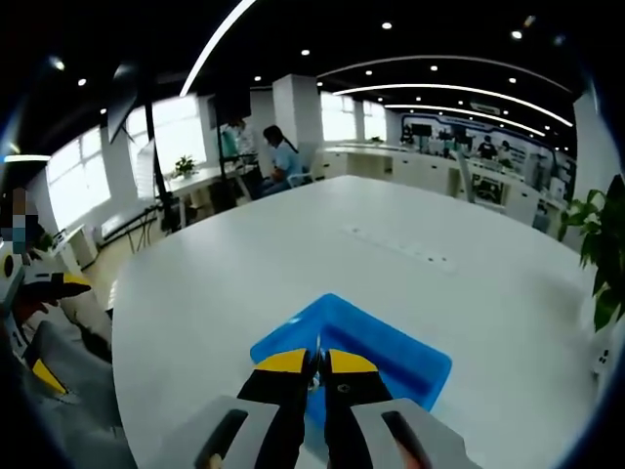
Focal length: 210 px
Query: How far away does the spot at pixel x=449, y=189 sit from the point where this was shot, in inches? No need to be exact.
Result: 82 inches.
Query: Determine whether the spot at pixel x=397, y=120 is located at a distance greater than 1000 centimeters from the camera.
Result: No.
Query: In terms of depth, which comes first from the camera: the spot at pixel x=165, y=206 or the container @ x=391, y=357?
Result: The container @ x=391, y=357.
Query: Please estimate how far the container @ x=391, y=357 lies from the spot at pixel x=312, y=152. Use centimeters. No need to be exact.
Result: 224 centimeters.
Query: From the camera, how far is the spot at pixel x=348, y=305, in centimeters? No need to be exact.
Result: 23 centimeters.
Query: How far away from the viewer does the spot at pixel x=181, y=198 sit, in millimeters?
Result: 1663 millimeters.
